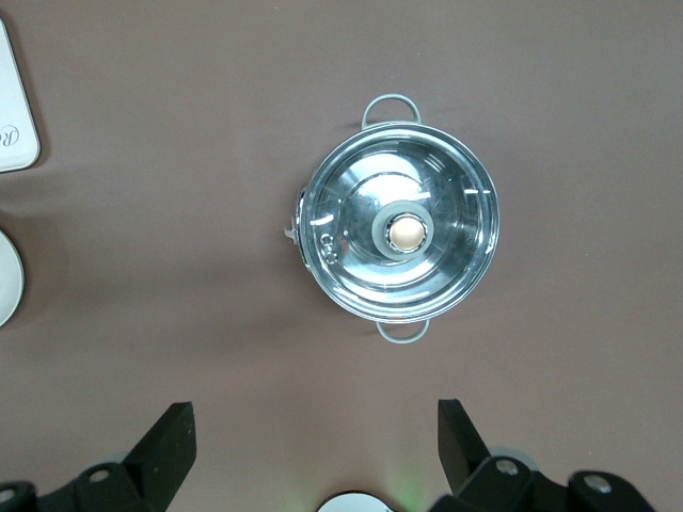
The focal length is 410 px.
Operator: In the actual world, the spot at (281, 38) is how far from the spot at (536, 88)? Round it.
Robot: 37 cm
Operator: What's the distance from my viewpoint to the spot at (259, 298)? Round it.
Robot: 64 cm
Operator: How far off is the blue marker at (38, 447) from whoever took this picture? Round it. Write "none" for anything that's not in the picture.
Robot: none
